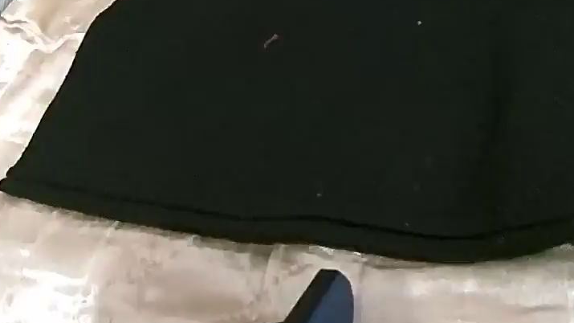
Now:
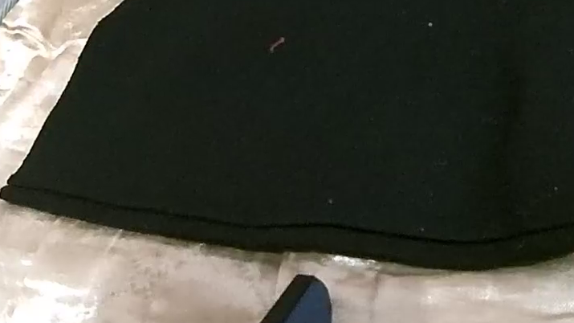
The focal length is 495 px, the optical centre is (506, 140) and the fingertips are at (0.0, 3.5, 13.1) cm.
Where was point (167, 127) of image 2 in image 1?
[163, 120]
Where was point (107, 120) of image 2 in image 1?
[105, 113]
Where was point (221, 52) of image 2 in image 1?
[215, 46]
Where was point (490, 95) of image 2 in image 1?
[479, 93]
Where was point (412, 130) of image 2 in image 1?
[401, 127]
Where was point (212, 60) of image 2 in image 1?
[206, 54]
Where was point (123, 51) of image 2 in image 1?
[120, 46]
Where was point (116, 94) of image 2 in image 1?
[114, 87]
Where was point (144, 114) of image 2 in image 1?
[141, 107]
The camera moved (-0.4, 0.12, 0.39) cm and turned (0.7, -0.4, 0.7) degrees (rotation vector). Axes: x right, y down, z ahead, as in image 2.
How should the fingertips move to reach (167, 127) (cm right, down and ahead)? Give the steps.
Same point in image 1: (163, 120)
Lens distortion: too large to triangulate
Depth by eye: about 13.7 cm
Right of the camera: about -11.3 cm
Down from the camera: about -0.4 cm
Offset = (right, down, depth) - fingertips = (-11.3, -0.4, 13.7) - (0.0, 3.5, 13.1) = (-11.3, -3.9, 0.6) cm
Would closing now pinch that exact spot? no
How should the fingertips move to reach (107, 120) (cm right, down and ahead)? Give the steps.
Same point in image 1: (105, 113)
Lens distortion: too large to triangulate
Depth by eye: about 13.7 cm
Right of the camera: about -14.6 cm
Down from the camera: about -0.7 cm
Offset = (right, down, depth) - fingertips = (-14.6, -0.7, 13.7) - (0.0, 3.5, 13.1) = (-14.6, -4.2, 0.6) cm
Would closing now pinch that exact spot? no
